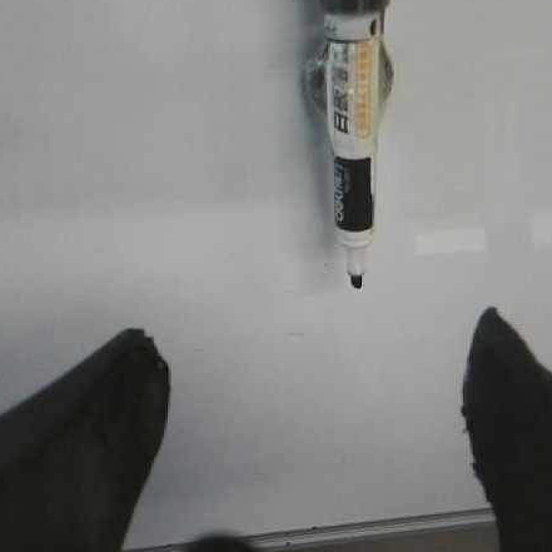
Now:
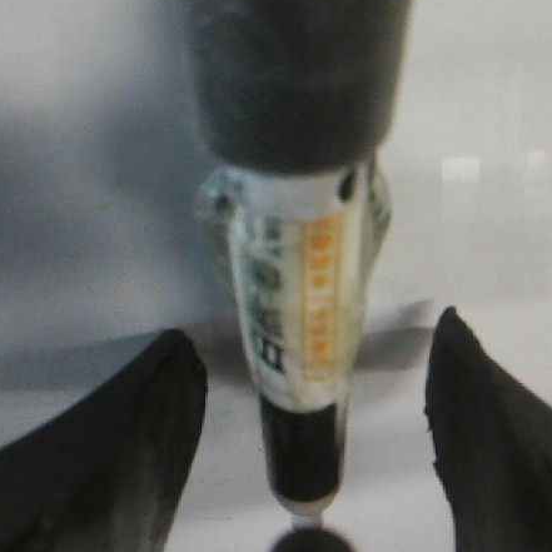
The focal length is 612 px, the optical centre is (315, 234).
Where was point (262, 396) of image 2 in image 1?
[336, 156]
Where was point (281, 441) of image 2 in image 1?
[341, 182]
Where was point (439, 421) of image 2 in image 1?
on the gripper
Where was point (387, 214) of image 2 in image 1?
[391, 95]
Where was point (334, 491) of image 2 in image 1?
[367, 221]
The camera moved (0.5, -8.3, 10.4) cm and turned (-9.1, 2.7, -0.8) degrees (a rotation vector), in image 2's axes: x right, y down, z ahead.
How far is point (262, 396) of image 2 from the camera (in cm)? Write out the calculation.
Same point in image 1: (336, 156)
Lens distortion: small
Without the rotation = (336, 156) rotated by (9.1, -2.7, 0.8) degrees = (309, 54)
Shift in y = 54 - 396 = -342 px
Pixels from centre = 54 - 234 = -180 px
Depth = (focal length · move down - pixels from centre · move ahead) / shift = (612 · (-8.3) - (-180) · 10.4) / (-342) = (-5079.6 - (-1872)) / (-342) = -3207.6 / (-342) = 9.4 cm
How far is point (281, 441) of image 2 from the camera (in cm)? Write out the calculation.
Same point in image 1: (341, 182)
Lens distortion: small
Without the rotation = (341, 182) rotated by (9.1, -2.7, 0.8) degrees = (314, 82)
Shift in y = 82 - 441 = -359 px
Pixels from centre = 82 - 234 = -152 px
Depth = (focal length · move down - pixels from centre · move ahead) / shift = (612 · (-8.3) - (-152) · 10.4) / (-359) = (-5079.6 - (-1580.8)) / (-359) = -3498.8 / (-359) = 9.7 cm
